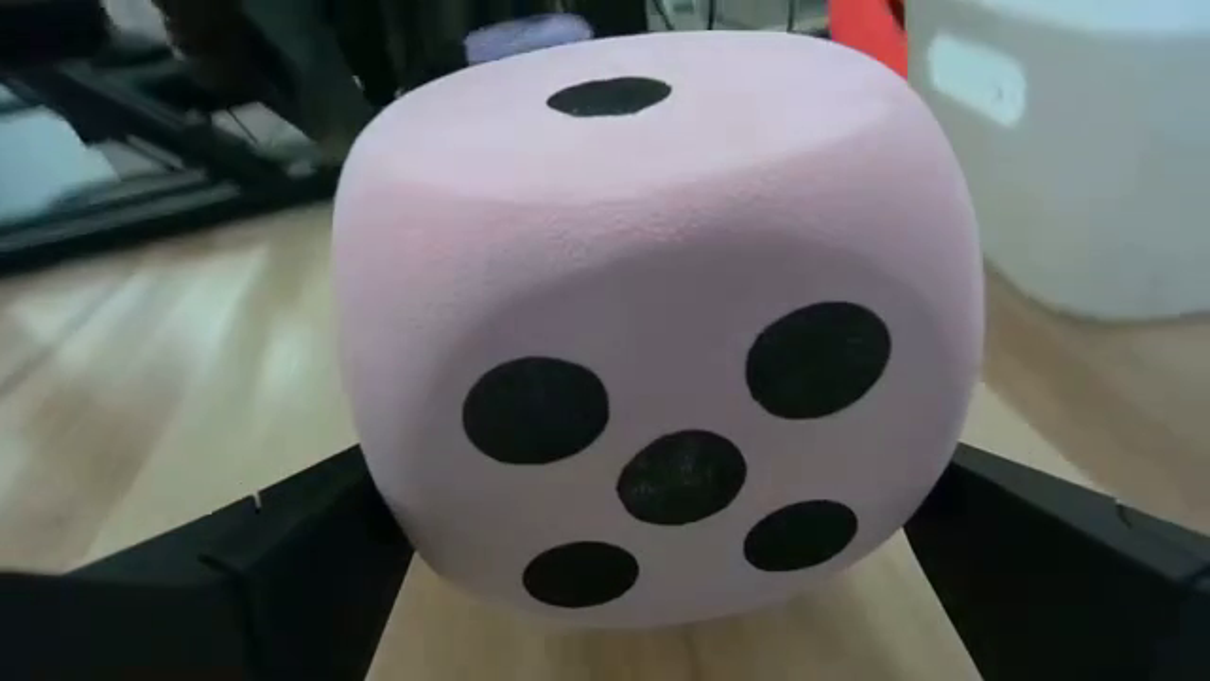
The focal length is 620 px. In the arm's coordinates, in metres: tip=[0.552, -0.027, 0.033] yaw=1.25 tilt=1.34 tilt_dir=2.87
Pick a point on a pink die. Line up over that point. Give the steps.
Pink die: pixel (660, 324)
Spot straight below the gripper: (664, 447)
Gap right in the image ≈ 0.004 m
Gap up in the image ≈ -0.028 m, ignoring height (the point only appears above the landing spot because of the viewpoint)
Image right, in the arm's axes = (cos(yaw), sin(yaw)) = (cos(1.25), sin(1.25)) = (0.315, 0.949)
Image up, in the arm's axes = (-sin(yaw), cos(yaw)) = (-0.949, 0.315)
Move = gap right × image right + gap up × image up = 0.004 × (0.315, 0.949) + (-0.028) × (-0.949, 0.315) = (0.028, -0.005) m
New position = tip + move = (0.552, -0.027) + (0.028, -0.005) = (0.580, -0.032) m
Distance to move = √(0.028² + (-0.005)²) = 0.028 m
Lined up already (within 0.02 m)? 0.028 ≥ 0.02, so no
